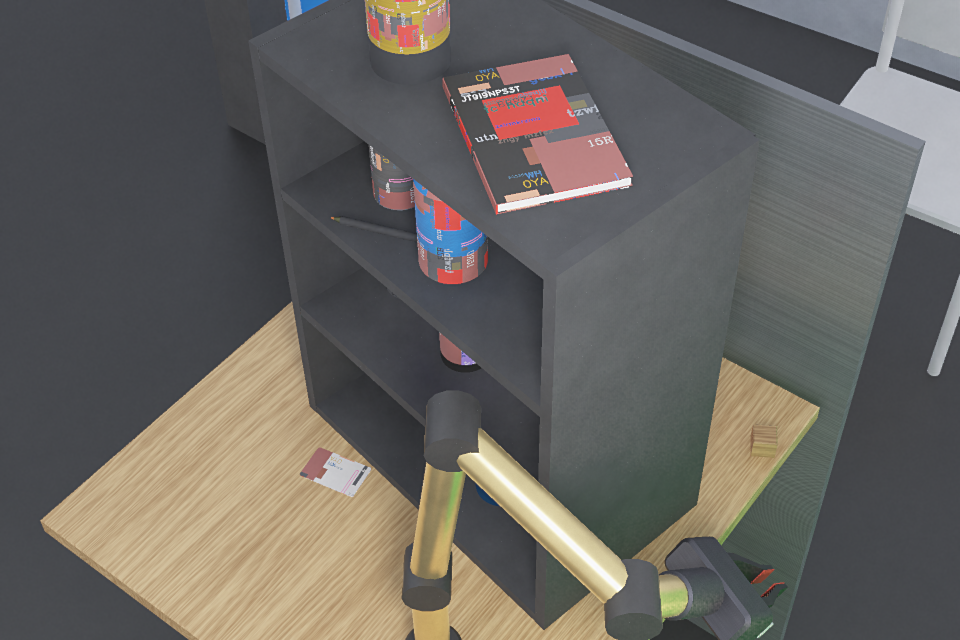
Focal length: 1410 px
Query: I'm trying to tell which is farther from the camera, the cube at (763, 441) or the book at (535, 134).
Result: cube
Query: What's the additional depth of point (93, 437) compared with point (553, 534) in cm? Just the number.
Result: 177
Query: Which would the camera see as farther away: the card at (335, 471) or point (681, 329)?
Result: card at (335, 471)
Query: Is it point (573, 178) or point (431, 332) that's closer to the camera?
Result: point (573, 178)
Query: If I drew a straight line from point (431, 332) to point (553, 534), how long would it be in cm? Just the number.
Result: 50
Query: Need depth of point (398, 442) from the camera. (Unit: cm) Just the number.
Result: 196
